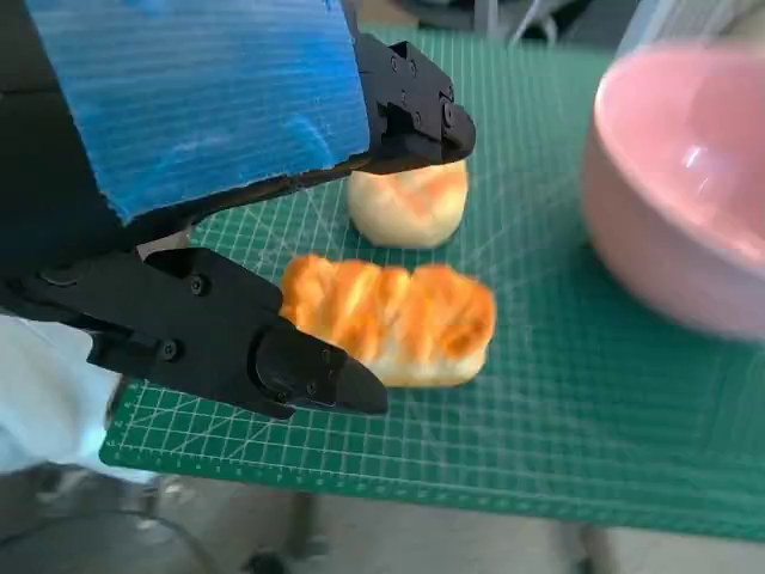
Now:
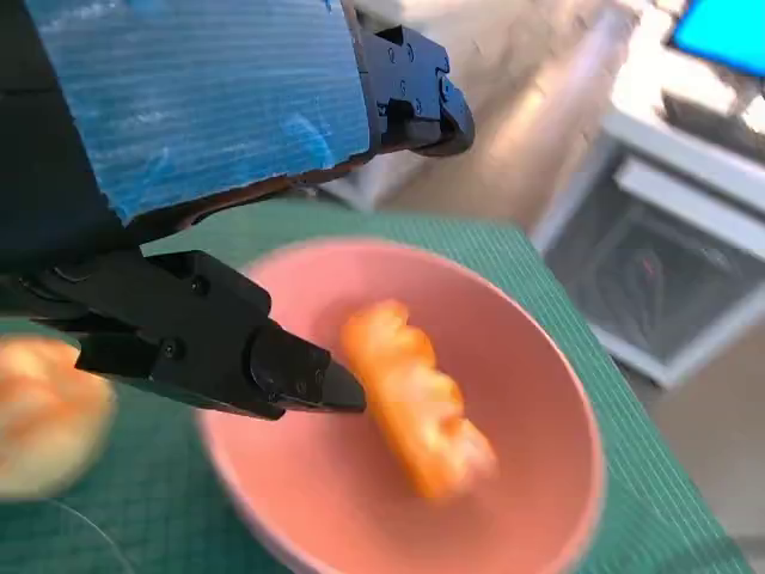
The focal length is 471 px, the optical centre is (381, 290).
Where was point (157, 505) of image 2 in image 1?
[505, 267]
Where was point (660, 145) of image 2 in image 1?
out of view
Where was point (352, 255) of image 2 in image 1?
[699, 71]
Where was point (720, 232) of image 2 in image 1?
out of view
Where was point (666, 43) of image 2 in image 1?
out of view
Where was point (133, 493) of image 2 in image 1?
[487, 255]
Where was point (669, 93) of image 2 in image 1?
out of view
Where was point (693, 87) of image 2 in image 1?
out of view
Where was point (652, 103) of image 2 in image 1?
out of view
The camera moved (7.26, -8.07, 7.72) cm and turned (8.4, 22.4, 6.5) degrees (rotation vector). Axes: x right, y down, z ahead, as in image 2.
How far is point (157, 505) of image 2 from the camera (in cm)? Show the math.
Match in image 1: (505, 267)
Lens distortion: small
Corrected for the turn = (505, 267) rotated by (-8.4, -22.4, -6.5) degrees = (318, 334)
Parallax in y = 334 − 505 = -171 px
Pixels from centre = 334 − 290 = 44 px
Depth = (focal length × move down − pixels from centre × move ahead) ÷ parallax = (471 × (-8.07) − 44 × 7.72) ÷ (-171) = (-3800.97 − 339.68) ÷ (-171) = -4140.65 ÷ (-171) = 24.2 cm
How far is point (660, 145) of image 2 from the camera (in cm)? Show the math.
Match in image 1: out of view, so can't triangulate
Depth by eye ≈ 88.8 cm
